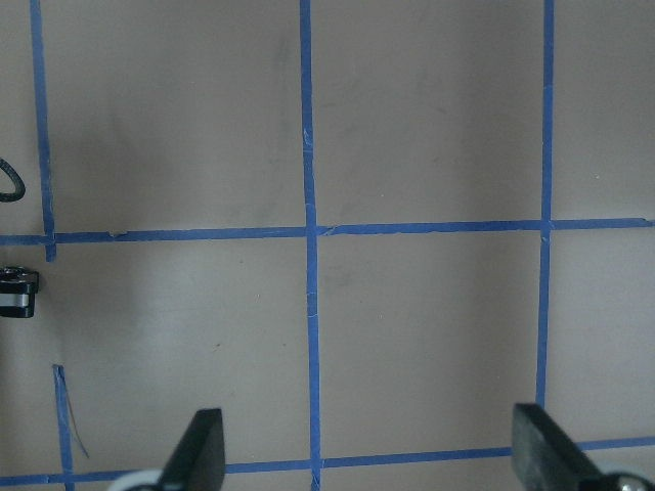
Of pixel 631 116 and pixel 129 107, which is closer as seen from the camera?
pixel 129 107

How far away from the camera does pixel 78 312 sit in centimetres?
45.3

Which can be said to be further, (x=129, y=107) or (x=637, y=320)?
(x=637, y=320)

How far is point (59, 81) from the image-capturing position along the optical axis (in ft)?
1.41

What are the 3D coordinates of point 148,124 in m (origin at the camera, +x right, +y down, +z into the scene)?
(-0.172, -0.110, 0.441)

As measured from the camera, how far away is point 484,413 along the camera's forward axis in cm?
49.8

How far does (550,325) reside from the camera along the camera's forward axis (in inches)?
19.42

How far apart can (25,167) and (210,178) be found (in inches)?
6.65

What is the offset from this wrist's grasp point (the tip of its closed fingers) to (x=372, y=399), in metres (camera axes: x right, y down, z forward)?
(0.029, 0.102, 0.326)

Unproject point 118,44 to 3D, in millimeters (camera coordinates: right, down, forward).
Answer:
(-197, -181, 431)

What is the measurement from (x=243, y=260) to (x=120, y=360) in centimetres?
15.5

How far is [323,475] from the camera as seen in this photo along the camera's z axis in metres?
0.49

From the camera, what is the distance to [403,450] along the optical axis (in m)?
0.49

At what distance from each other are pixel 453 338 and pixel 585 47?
0.32m

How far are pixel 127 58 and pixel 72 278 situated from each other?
0.697ft

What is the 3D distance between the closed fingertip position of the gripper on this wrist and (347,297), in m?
0.31

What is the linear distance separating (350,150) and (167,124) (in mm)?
174

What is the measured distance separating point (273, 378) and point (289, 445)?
73mm

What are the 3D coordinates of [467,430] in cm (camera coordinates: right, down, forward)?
(14.1, 19.8, 49.8)

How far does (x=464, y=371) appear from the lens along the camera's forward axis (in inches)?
19.33

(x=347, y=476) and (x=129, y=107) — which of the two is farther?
(x=347, y=476)

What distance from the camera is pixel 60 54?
0.43 meters

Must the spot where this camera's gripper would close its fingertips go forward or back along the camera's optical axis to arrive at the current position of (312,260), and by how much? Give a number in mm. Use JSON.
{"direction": "forward", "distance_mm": 307}

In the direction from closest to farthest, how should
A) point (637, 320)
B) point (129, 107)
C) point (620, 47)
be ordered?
point (129, 107) < point (620, 47) < point (637, 320)

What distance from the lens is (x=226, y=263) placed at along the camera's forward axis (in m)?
0.46

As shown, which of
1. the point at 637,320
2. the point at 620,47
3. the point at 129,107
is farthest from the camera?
the point at 637,320

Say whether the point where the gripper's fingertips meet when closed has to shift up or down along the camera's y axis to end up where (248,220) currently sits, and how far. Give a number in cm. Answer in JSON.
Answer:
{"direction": "up", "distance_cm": 8.1}
